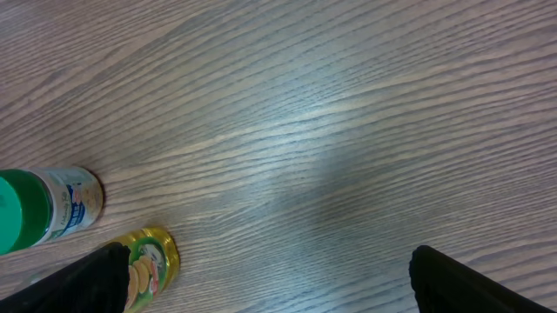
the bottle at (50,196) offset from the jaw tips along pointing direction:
12 centimeters
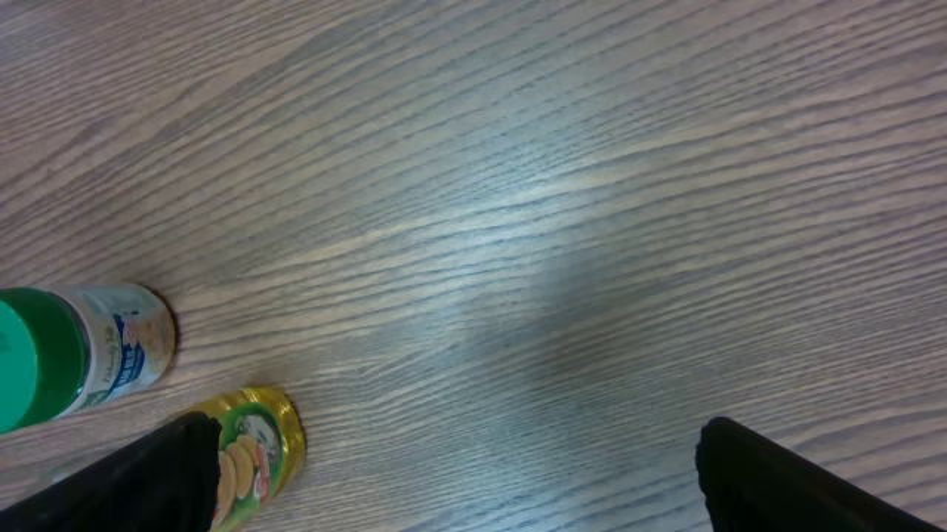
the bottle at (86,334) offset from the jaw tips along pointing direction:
12 centimeters
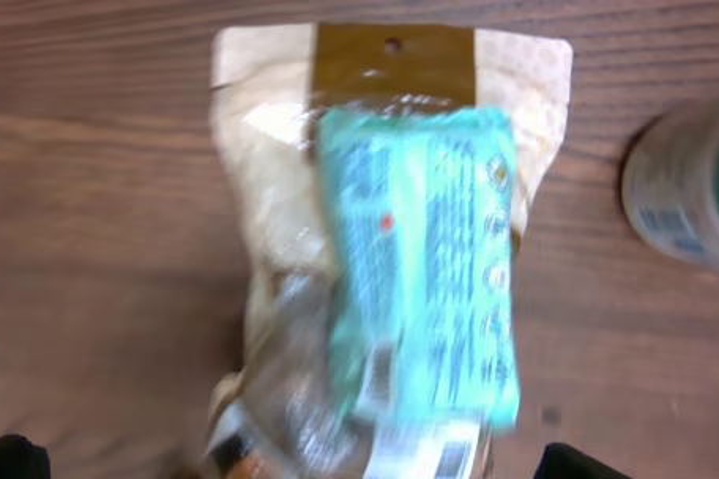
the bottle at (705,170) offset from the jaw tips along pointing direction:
10 centimeters
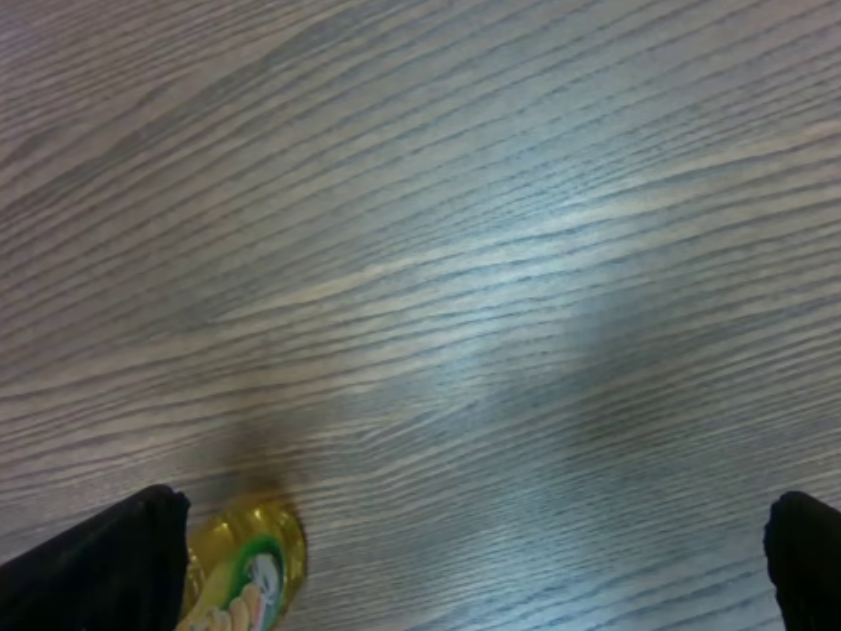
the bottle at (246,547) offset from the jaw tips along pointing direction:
11 centimeters
